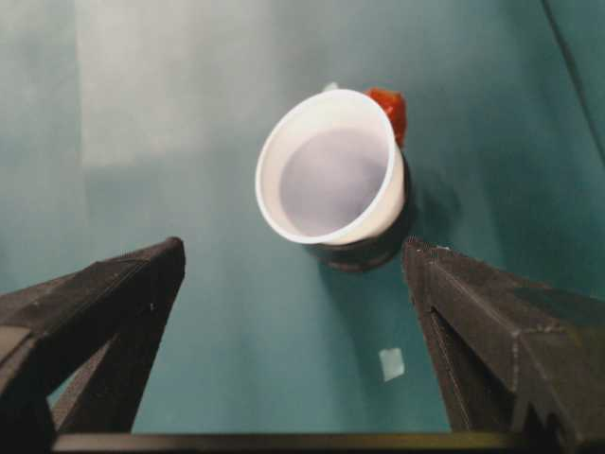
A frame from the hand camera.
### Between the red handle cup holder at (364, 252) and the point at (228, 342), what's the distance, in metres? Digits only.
0.108

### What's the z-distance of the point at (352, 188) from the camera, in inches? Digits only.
14.3

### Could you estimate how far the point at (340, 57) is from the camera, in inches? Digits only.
16.7

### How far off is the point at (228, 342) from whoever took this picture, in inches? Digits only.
14.5

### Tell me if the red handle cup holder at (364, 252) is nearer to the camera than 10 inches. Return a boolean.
false

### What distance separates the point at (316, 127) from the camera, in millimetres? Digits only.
329

